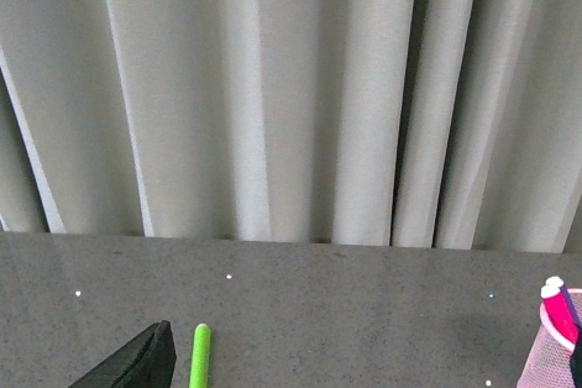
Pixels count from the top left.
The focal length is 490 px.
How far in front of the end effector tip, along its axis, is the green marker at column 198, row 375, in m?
Approx. 0.244 m.
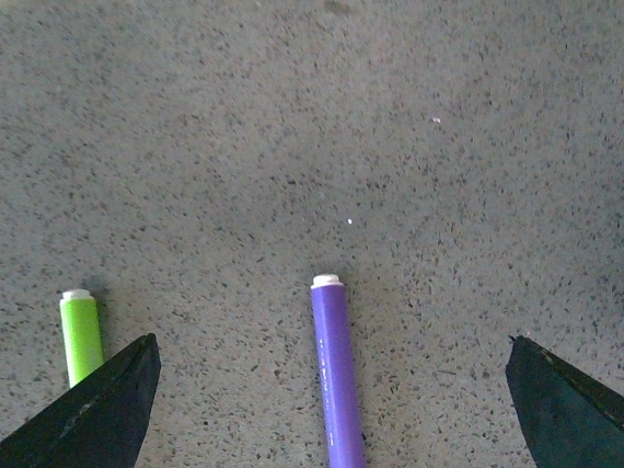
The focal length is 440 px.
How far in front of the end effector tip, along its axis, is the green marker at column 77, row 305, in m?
Approx. 0.087 m.
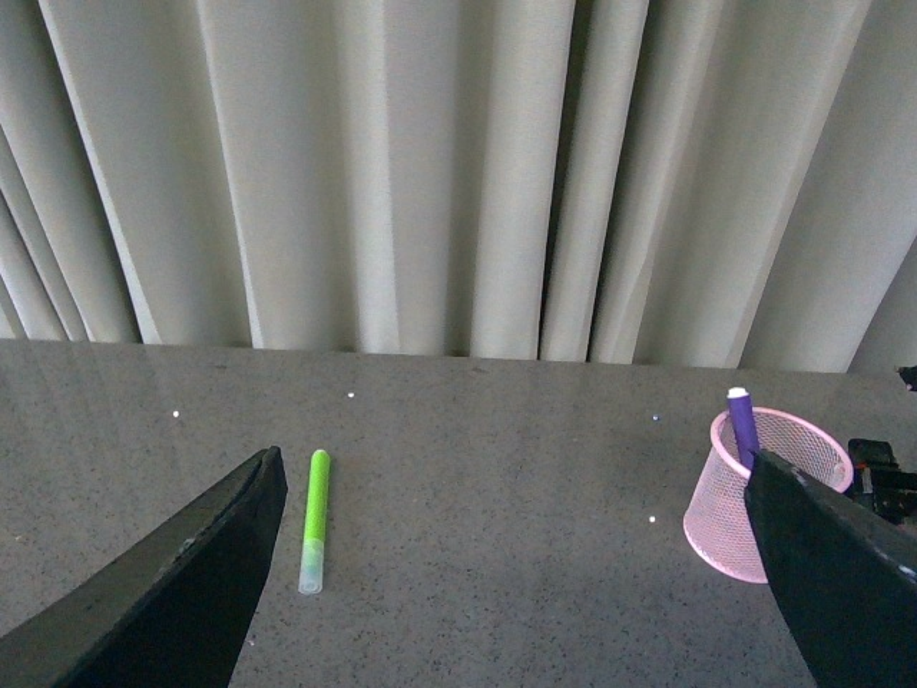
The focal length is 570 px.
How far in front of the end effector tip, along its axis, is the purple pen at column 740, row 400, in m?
Approx. 0.258 m.
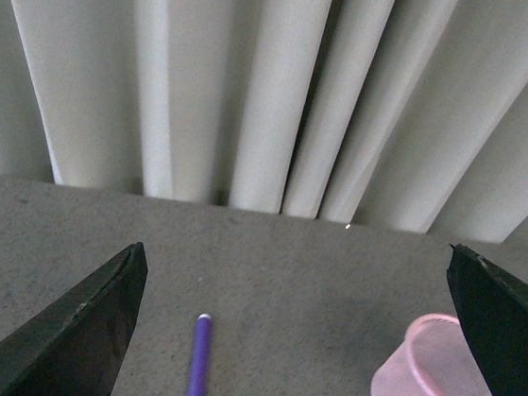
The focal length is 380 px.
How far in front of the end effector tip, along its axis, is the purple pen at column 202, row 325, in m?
Approx. 0.191 m.
